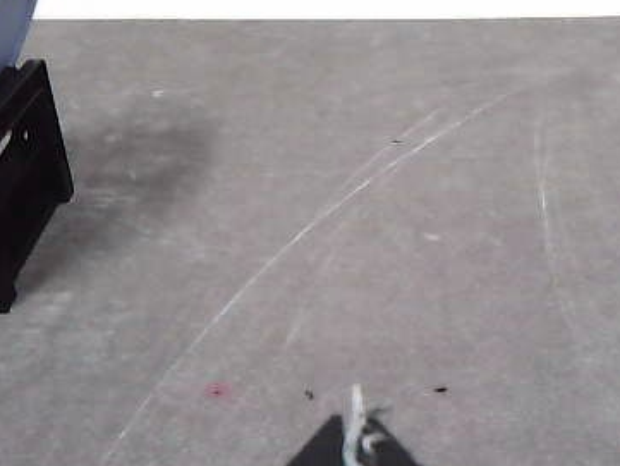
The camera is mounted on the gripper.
lens-to-surface at column 593, row 28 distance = 74.0cm
further back: the surface at column 69, row 325 or the surface at column 571, row 83 = The surface at column 571, row 83
estimated depth of the surface at column 186, row 9 = 74.7cm
